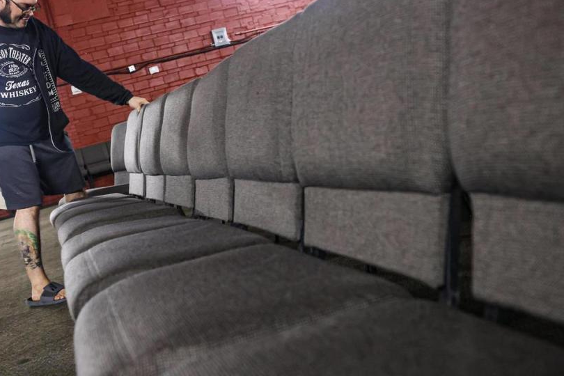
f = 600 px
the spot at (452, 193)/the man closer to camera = spot at (452, 193)
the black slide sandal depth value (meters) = 3.16
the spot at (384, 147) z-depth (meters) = 1.65
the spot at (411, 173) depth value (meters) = 1.60
